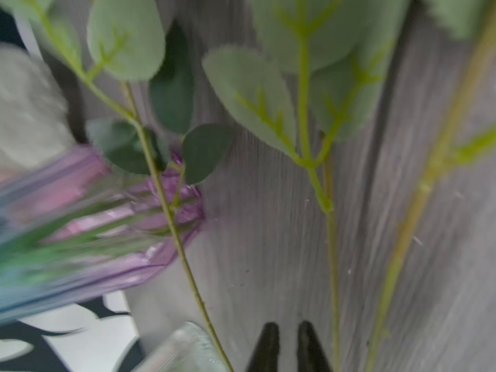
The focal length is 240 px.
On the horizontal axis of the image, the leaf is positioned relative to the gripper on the left.
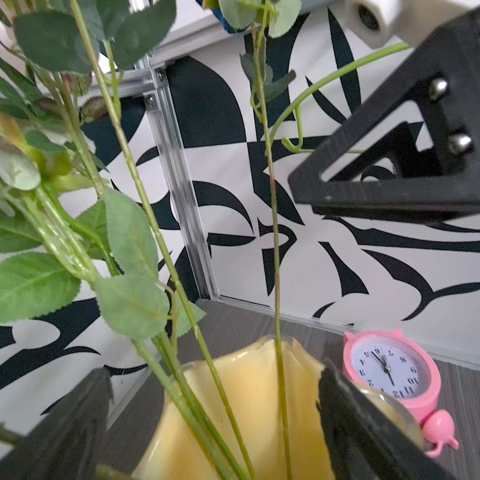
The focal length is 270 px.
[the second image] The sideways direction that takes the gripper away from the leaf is right.
